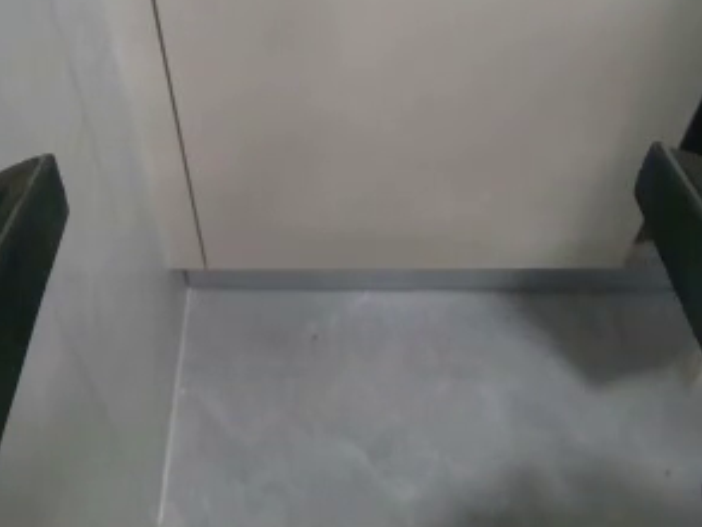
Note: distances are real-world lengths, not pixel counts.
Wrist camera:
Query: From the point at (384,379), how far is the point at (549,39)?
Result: 35.8 cm.
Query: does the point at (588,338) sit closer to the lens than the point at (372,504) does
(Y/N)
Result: N.
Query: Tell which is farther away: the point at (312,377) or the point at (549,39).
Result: The point at (312,377).
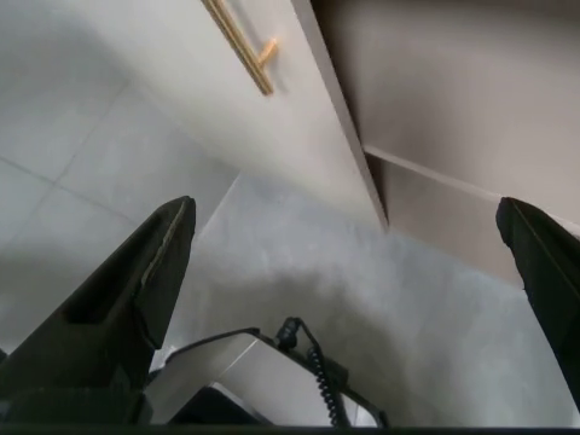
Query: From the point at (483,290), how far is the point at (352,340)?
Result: 26.3 cm.
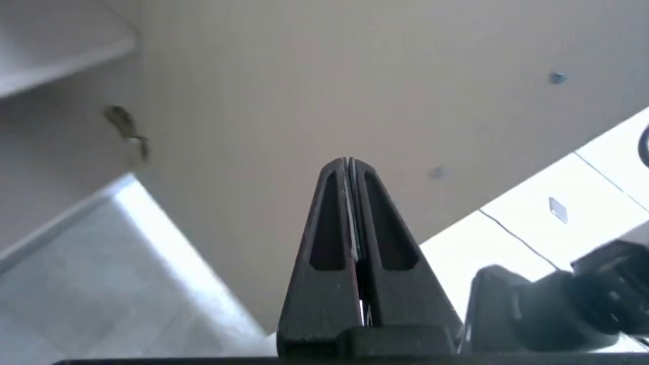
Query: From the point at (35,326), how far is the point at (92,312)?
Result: 6.9 cm.
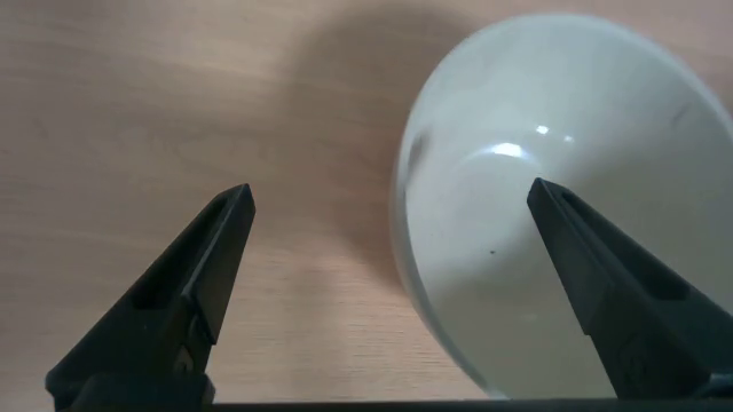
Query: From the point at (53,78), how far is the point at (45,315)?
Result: 10.5 cm.
